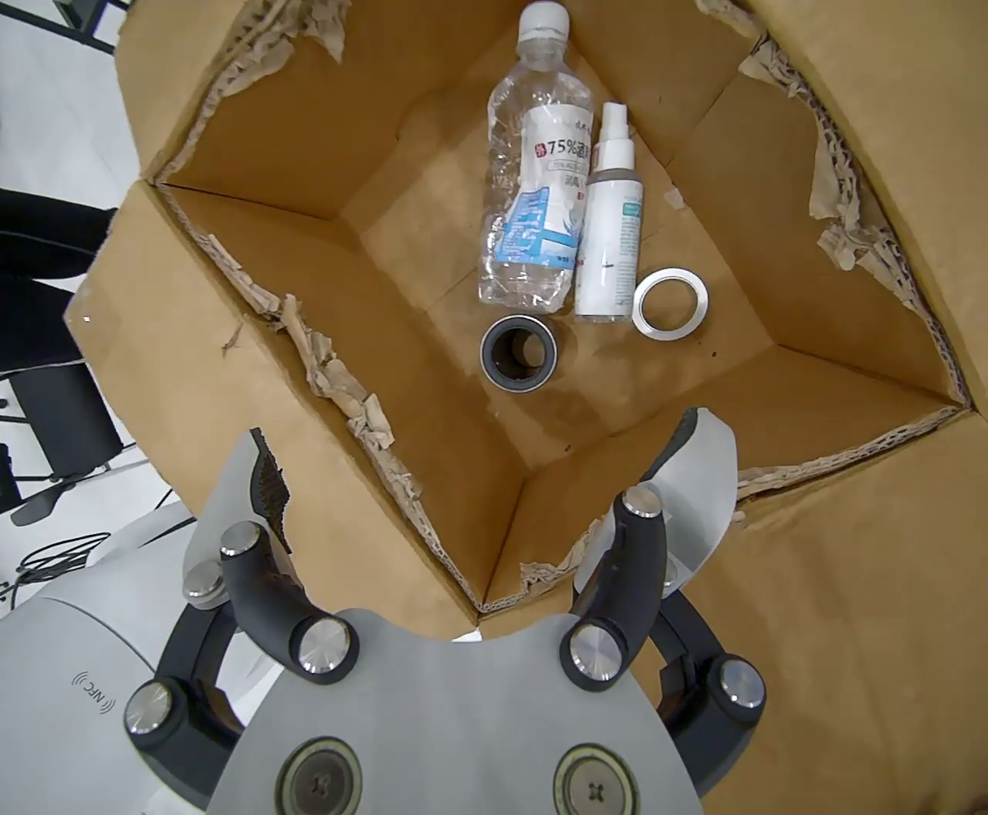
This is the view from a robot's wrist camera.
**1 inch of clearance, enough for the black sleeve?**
no

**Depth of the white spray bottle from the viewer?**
It's about 9.2 inches away.

